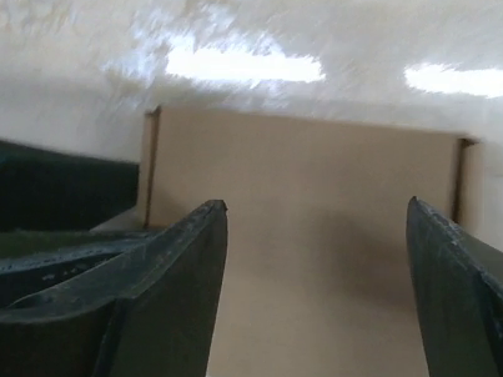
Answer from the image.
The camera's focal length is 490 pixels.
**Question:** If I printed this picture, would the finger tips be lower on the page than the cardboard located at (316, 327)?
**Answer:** No.

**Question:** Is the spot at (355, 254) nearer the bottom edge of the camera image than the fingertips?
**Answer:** Yes.

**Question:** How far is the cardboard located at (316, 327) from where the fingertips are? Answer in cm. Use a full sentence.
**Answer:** Right now, the cardboard located at (316, 327) is 6 cm from the gripper tips.

